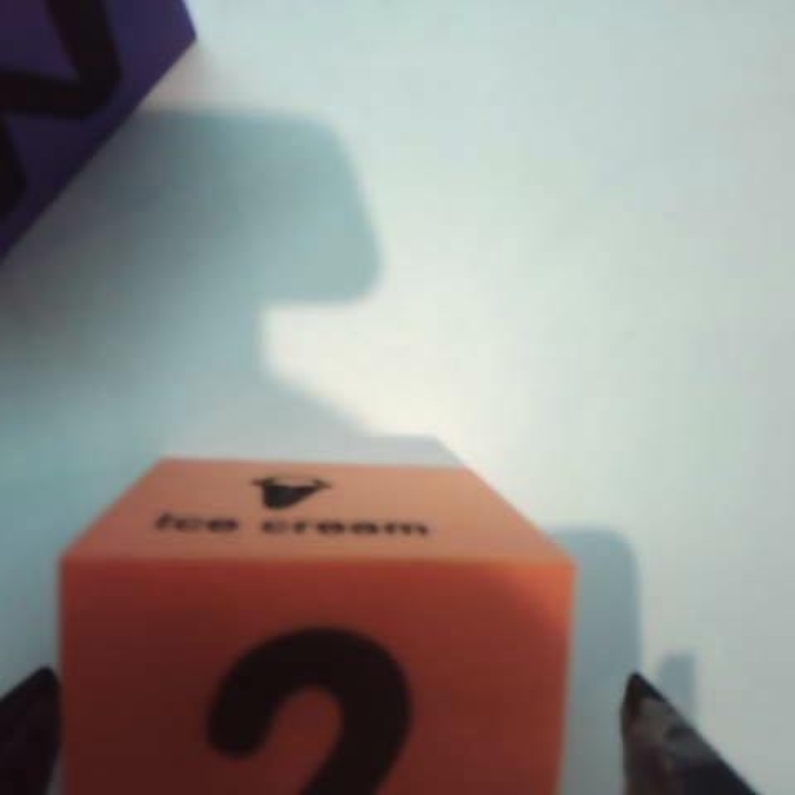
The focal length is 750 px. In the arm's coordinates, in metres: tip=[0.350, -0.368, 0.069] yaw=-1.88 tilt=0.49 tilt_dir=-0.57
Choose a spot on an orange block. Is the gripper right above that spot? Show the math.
Orange block: pixel (285, 628)
Going straight down, the gripper lands at: (338, 700)
Gap right in the picture ≈ -0.005 m
Gap up in the picture ≈ 0.017 m
Picture right, in the arm's axes = (cos(yaw), sin(yaw)) = (cos(-1.88), sin(-1.88)) = (-0.304, -0.953)
Picture up, in the arm's axes = (-sin(yaw), cos(yaw)) = (0.953, -0.304)
Move = gap right × picture right + gap up × picture up = -0.005 × (-0.304, -0.953) + 0.017 × (0.953, -0.304) = (0.018, 0.000) m
Target = tip + move = (0.350, -0.368) + (0.018, 0.000) = (0.368, -0.368) m
Length of the move = √(0.018² + 0.000²) = 0.018 m
Lined up (within 0.02 m)? 0.018 < 0.02, so yes
